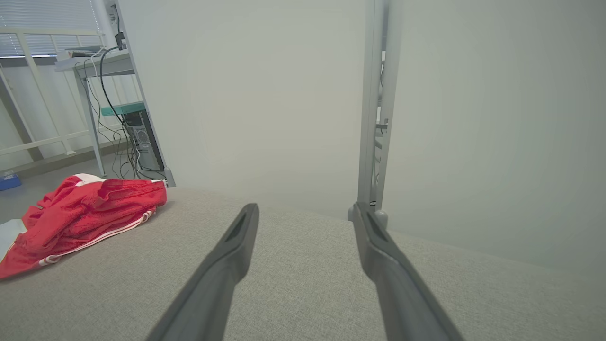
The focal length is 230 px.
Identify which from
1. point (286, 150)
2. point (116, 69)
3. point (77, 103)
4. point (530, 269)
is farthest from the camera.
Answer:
point (77, 103)

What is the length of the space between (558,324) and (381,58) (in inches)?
20.98

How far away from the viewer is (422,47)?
18.78 inches

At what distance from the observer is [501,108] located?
451mm

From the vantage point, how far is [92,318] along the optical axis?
0.26 metres

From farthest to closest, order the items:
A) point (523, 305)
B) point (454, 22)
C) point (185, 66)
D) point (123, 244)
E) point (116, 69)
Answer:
point (116, 69), point (185, 66), point (454, 22), point (123, 244), point (523, 305)

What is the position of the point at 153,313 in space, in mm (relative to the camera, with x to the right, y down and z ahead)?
(-167, 139, 260)

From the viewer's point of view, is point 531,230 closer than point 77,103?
Yes

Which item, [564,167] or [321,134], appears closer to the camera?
[564,167]

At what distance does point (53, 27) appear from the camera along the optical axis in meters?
1.93

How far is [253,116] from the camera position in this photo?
0.76m

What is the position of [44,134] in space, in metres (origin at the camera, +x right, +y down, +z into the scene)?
(-2.392, -0.515, 2.074)

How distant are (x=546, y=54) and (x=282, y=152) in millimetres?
626

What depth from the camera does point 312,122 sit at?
0.66 meters

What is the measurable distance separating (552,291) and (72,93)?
3333 mm

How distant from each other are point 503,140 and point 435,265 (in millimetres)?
347

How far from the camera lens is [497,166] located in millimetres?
492

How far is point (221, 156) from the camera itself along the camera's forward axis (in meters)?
0.92

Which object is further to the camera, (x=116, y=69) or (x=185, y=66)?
(x=116, y=69)

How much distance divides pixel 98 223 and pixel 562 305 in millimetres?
667

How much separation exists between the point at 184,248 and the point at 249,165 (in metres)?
0.53

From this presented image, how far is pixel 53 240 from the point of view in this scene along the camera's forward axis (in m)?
0.35

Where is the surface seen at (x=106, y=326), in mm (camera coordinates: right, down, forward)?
(-216, 150, 250)
